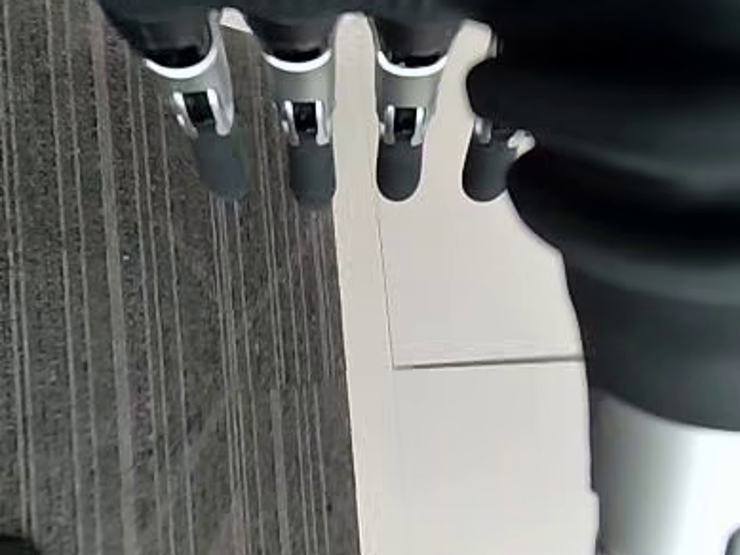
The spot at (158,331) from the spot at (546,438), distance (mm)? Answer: 391 mm
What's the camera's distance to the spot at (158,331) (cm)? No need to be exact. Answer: 60 cm
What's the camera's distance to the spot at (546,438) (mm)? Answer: 495 mm
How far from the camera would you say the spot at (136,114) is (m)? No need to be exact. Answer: 0.63 m
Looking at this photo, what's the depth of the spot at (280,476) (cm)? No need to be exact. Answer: 65 cm
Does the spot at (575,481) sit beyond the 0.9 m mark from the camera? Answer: no
